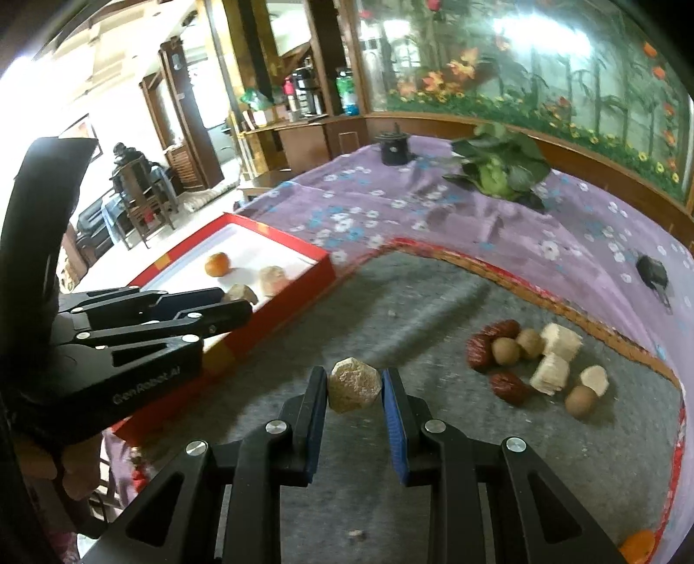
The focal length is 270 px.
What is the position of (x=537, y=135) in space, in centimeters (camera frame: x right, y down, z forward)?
(80.5, -74.5, 75.4)

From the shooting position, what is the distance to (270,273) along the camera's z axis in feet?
0.84

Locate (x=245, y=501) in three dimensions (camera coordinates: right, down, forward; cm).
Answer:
(-2.5, 4.6, 4.8)

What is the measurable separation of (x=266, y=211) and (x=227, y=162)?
14.121 feet

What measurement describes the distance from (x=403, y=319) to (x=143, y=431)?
0.25 metres

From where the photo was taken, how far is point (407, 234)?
292 millimetres

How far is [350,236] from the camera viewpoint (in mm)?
317

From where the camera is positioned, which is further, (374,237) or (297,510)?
(374,237)

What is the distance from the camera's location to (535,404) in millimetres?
148

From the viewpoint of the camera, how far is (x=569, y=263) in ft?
0.73

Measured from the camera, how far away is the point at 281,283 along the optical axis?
25.3 centimetres

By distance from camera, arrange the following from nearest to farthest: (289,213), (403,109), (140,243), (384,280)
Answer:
1. (384,280)
2. (289,213)
3. (403,109)
4. (140,243)

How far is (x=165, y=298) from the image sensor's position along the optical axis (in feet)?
0.45

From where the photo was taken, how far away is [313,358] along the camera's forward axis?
20.4 centimetres

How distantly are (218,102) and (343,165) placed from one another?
13.878 ft

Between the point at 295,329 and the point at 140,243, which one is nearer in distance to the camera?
the point at 295,329

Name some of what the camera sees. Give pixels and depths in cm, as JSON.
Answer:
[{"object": "grey felt mat", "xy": [434, 304], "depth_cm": 21.6}]

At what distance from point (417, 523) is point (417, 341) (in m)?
0.13
